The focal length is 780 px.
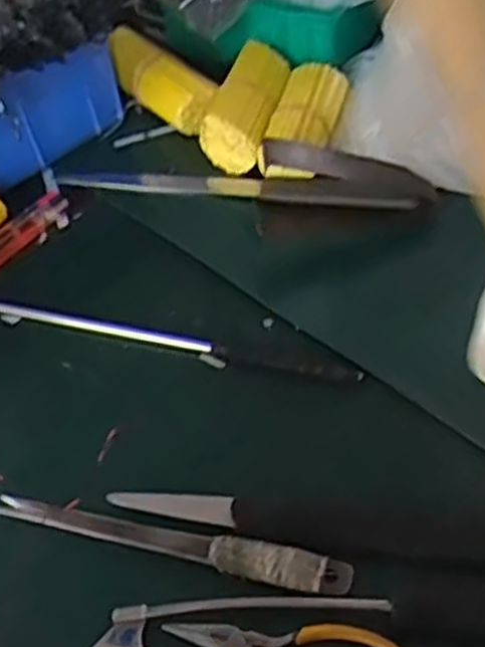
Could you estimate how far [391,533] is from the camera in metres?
0.433

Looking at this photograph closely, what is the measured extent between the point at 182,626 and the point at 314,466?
118 millimetres

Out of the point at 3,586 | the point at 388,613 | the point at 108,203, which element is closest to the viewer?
the point at 388,613

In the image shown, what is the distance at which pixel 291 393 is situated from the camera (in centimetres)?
49.9

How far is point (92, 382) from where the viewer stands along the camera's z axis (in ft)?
1.743

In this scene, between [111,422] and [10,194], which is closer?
[111,422]

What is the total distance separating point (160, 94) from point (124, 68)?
5.0 centimetres

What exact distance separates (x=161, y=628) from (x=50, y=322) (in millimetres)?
245

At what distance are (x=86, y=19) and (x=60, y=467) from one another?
1.019 ft

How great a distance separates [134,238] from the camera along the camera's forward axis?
61.4cm

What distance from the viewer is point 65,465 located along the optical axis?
1.587 ft

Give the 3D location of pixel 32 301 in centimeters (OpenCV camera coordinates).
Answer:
(-14.7, -1.2, 58.6)

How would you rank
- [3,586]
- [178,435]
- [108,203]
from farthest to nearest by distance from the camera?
[108,203] → [178,435] → [3,586]

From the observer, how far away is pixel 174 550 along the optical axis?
435 mm

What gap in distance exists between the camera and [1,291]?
59.6cm

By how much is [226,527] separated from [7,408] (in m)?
0.174

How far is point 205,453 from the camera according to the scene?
0.472 meters

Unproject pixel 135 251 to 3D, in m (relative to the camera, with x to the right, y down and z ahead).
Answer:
(-0.077, -0.050, 0.601)

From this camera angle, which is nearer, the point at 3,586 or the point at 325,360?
the point at 3,586

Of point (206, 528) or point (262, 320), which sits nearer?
point (206, 528)

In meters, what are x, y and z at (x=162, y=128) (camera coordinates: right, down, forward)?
(-0.063, -0.156, 0.692)

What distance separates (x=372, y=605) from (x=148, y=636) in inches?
4.75

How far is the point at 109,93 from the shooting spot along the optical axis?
68.8cm
